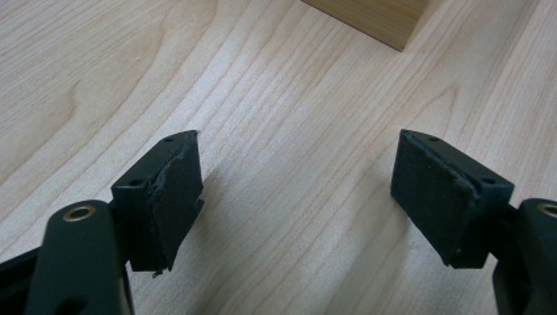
Between the point at [153, 143] and the point at [175, 242], the greater distance from the camera belongs to the point at [153, 143].
The range from the camera to the point at [442, 235] is 2.8 in.
The distance from the camera to the point at [330, 13] minus the distance to the point at [205, 235] comes out to 1.8 in.
The distance separating the point at [175, 242] and the point at [330, 13] is roughly 5.0 in.
The point at [153, 143] and the point at [205, 235] sit about 1.7 in from each other.
The scene depth at the point at [40, 171] is 4.1 in.
